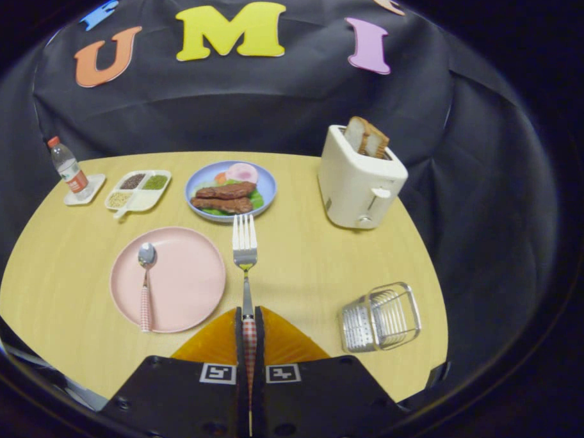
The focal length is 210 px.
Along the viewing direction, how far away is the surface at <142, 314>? It's about 199 mm away.
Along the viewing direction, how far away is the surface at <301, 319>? It's about 287 mm away.
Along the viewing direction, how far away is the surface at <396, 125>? It's about 659 mm away.
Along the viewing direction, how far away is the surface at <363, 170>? It's about 321 mm away.
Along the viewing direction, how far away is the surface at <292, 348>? It's about 81 mm away.
